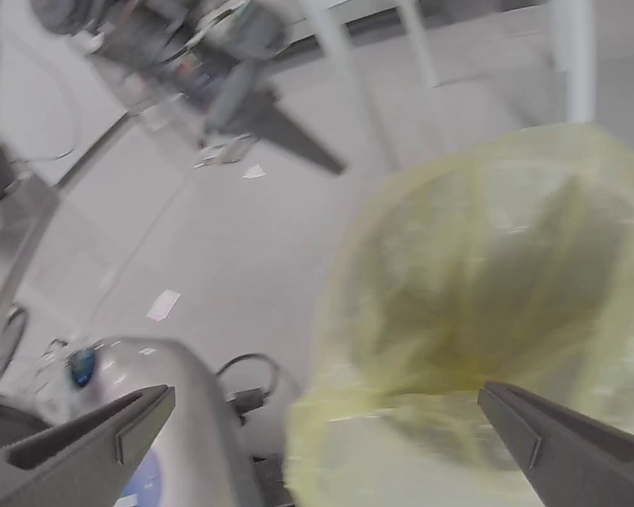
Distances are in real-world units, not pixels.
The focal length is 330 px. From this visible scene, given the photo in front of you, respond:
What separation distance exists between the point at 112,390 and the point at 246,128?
0.859 feet

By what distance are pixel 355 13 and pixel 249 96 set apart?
126.7 cm

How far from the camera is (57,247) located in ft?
5.527

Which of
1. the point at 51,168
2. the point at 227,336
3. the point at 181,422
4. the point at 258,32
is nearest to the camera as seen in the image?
the point at 258,32

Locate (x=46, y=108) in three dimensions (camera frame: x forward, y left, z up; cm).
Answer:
(268.8, 287.0, 146.6)

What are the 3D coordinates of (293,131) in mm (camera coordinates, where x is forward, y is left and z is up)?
(194, 15, 75)

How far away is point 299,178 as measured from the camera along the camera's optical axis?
2.701 feet

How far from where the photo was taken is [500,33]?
81.4cm

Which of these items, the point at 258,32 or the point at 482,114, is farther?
the point at 482,114

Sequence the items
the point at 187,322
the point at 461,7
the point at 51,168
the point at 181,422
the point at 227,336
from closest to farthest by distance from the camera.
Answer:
the point at 181,422
the point at 227,336
the point at 187,322
the point at 461,7
the point at 51,168

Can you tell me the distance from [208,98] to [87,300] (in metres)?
1.122

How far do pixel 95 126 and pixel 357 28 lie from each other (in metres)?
3.287

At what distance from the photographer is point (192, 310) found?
710mm

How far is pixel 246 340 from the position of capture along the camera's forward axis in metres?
0.578

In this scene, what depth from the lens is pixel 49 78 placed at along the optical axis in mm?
2593

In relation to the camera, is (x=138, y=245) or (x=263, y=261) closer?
(x=263, y=261)

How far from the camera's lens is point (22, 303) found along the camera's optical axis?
1.431 meters

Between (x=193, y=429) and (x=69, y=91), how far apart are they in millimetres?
4109

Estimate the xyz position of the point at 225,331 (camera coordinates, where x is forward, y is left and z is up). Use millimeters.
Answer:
(617, 174, -149)

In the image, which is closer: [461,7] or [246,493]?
[246,493]

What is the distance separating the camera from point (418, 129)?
0.716 m

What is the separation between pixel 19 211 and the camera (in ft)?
1.011

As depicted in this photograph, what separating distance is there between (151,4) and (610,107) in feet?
2.479
